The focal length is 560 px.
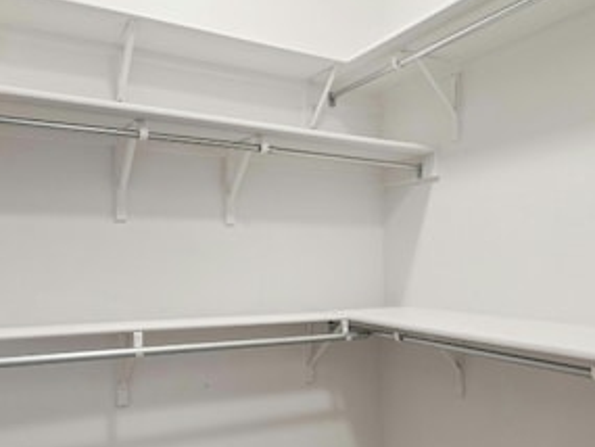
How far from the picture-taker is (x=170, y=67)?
7.86ft

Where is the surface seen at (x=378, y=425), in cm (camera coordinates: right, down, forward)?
(43, 104, 279)

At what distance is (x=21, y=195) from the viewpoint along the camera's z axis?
83.4 inches

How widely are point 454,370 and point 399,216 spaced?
802 millimetres

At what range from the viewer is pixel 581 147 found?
1.88 metres

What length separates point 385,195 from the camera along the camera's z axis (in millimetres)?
2868

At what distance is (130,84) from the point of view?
7.64 ft

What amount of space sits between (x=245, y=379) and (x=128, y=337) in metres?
0.58

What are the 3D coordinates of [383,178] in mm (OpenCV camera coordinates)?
(446, -217, 2862)

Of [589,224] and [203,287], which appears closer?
[589,224]

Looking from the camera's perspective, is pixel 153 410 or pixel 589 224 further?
pixel 153 410

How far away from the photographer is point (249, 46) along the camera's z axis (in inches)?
89.8

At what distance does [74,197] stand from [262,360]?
1.03 m

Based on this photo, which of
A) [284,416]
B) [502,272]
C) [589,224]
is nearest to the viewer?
[589,224]

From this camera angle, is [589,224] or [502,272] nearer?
[589,224]

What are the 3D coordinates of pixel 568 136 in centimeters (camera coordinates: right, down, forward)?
(95, -29, 192)

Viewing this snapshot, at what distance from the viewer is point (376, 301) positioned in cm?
282

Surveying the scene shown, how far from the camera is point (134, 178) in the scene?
231cm

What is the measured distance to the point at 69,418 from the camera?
2143 mm

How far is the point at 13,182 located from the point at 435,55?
1651 mm

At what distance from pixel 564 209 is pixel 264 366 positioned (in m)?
1.42

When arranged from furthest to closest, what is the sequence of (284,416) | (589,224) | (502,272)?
(284,416) → (502,272) → (589,224)

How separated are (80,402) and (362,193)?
157 cm
